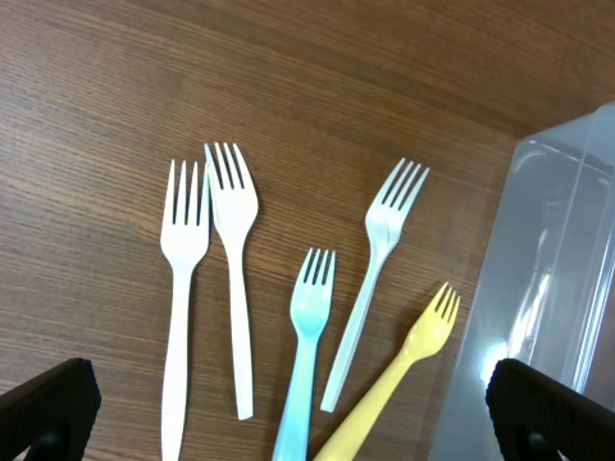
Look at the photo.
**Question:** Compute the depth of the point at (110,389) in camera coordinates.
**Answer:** Around 9.1in

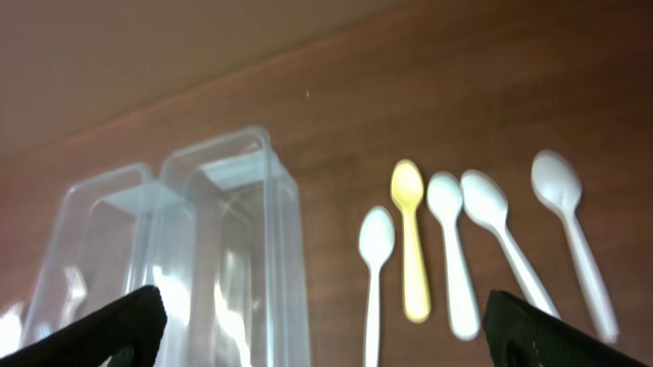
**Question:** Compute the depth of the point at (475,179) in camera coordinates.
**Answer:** Around 13.2in

